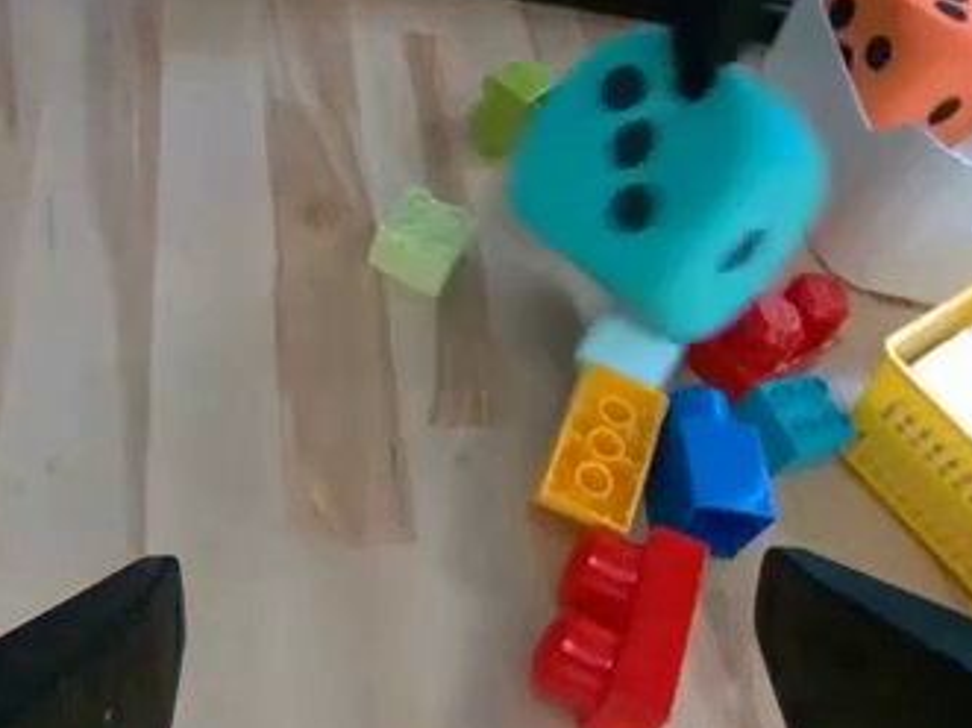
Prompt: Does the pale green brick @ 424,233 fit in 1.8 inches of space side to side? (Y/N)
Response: Y.

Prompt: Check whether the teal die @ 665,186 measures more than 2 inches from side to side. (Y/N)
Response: Y.

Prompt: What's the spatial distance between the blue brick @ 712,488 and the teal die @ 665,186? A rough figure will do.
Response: ~4 inches.

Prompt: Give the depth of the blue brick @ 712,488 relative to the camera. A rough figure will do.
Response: ~13 inches.

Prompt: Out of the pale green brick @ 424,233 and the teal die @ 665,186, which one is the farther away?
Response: The pale green brick.

